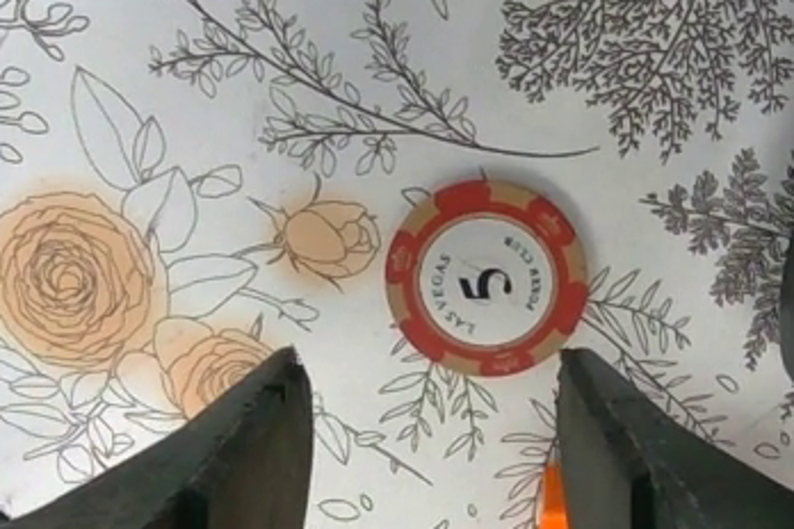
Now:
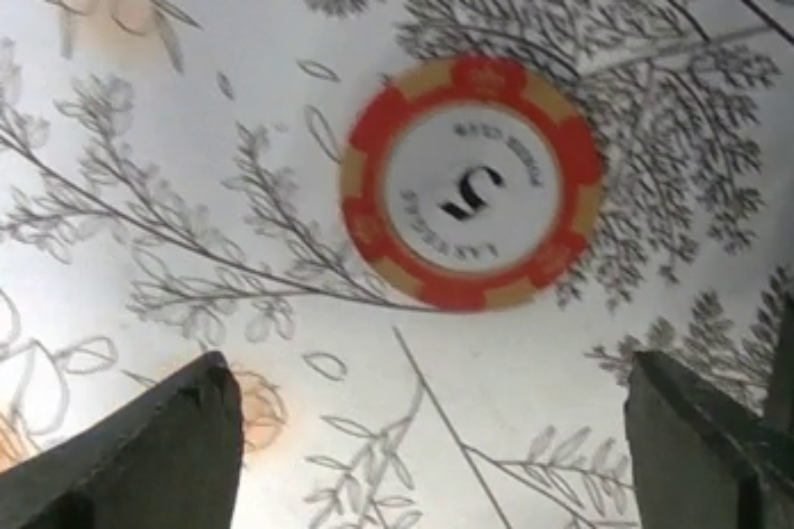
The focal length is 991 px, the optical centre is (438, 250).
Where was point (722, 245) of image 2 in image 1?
[759, 106]
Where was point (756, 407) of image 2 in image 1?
[784, 257]
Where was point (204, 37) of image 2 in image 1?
out of view
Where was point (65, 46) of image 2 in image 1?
out of view
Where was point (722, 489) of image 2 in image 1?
on the gripper
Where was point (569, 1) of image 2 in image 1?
out of view
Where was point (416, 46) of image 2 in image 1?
out of view
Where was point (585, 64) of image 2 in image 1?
out of view
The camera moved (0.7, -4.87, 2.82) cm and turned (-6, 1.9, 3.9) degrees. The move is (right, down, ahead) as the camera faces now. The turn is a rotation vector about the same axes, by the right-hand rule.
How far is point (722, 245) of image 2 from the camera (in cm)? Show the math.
In image 1: (759, 106)
Lens distortion: small
Without the rotation = (759, 106) rotated by (6, -1.9, -3.9) degrees = (716, -21)
Disparity in y = -21 − 245 = -266 px
Pixels from centre = -21 − 250 = -271 px
Depth = (focal length × move down − pixels from centre × move ahead) ÷ disparity = (991 × (-4.87) − (-271) × 2.82) ÷ (-266) = (-4826.17 − (-764.22)) ÷ (-266) = -4061.95 ÷ (-266) = 15.3 cm
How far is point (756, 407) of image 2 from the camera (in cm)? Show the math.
In image 1: (784, 257)
Lens distortion: small
Without the rotation = (784, 257) rotated by (6, -1.9, -3.9) degrees = (746, 131)
Disparity in y = 131 − 407 = -276 px
Pixels from centre = 131 − 250 = -119 px
Depth = (focal length × move down − pixels from centre × move ahead) ÷ disparity = (991 × (-4.87) − (-119) × 2.82) ÷ (-276) = (-4826.17 − (-335.58)) ÷ (-276) = -4490.59 ÷ (-276) = 16.3 cm
